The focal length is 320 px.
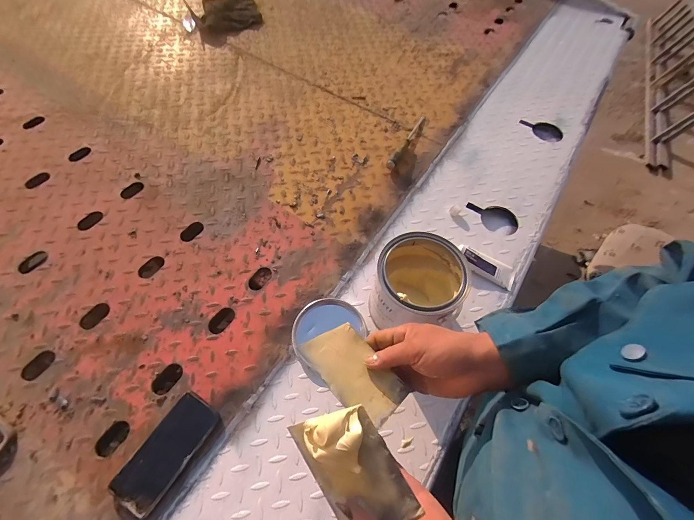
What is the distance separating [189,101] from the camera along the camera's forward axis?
92.8cm

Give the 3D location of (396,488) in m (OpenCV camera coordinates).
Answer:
(0.046, 0.214, 0.297)

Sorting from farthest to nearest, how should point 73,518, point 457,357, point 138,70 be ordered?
point 138,70, point 73,518, point 457,357

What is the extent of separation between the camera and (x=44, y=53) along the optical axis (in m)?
1.021

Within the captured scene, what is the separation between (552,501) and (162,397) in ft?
1.836

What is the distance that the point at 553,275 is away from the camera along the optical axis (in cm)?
161.0

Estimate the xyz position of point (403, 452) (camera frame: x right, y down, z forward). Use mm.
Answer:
(91, 312, 514)

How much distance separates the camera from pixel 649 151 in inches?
79.65

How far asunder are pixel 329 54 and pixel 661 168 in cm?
218.3

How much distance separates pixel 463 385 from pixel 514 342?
77 mm

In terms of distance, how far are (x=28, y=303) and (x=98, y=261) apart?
0.132 meters

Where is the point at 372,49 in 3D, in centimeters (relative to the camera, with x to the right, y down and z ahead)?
(8.8, -73.3, 110.5)

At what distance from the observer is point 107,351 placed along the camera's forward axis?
57.0 cm

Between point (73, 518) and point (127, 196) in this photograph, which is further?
point (127, 196)

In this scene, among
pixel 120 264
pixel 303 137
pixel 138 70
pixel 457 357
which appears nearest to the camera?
pixel 457 357

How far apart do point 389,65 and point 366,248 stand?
719 mm

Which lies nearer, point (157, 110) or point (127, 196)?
point (127, 196)

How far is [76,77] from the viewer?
0.970m

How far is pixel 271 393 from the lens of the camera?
1.806ft

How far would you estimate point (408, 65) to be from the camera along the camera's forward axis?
105.1cm

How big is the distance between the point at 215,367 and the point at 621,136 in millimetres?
2753

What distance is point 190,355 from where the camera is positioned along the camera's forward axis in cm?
57.3

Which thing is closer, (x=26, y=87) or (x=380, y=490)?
(x=380, y=490)
